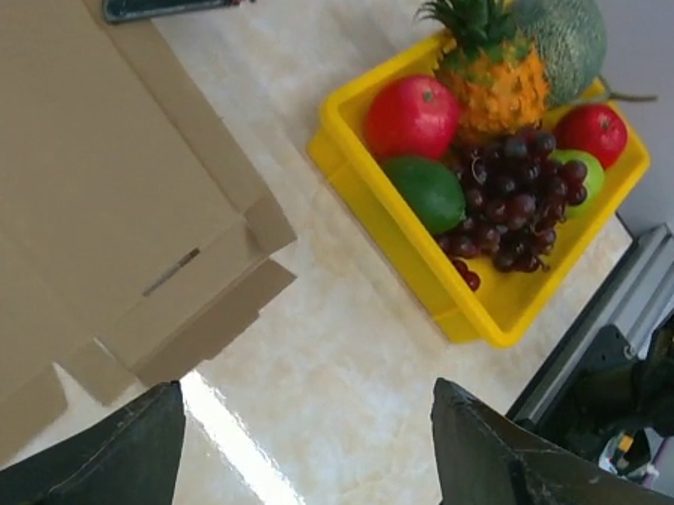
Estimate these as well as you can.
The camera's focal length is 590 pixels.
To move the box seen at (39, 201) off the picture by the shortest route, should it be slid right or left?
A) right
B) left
B) left
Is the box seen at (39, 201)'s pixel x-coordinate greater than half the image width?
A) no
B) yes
A) no
